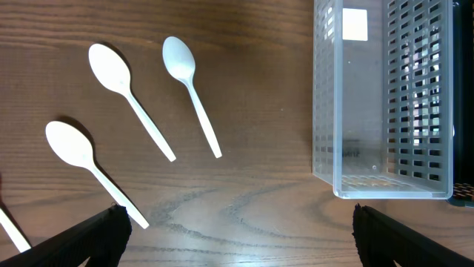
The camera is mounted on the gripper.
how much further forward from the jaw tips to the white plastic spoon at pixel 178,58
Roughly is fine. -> 25cm.
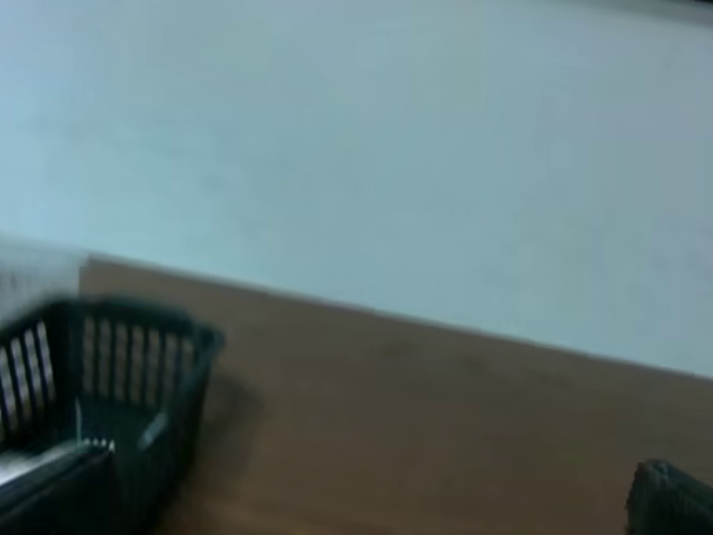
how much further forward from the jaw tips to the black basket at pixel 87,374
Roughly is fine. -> 25cm.
